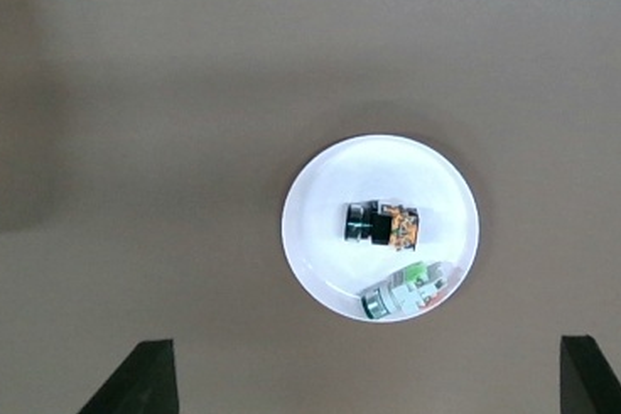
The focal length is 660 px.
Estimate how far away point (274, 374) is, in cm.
65.7
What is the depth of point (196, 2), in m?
0.59
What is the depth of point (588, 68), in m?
0.60
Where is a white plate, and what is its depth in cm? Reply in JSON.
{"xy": [370, 168], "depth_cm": 61.2}
